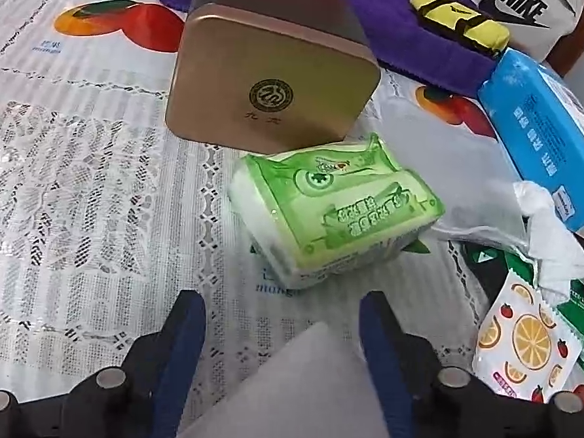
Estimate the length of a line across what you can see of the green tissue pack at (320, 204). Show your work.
Actual size ≈ 7.1 cm
Edges: (246, 233), (410, 171)
Apparent size = √((410 − 246)² + (233 − 171)²) = 175 px
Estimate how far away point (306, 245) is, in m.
0.128
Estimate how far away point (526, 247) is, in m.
0.191
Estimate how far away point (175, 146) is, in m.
0.167
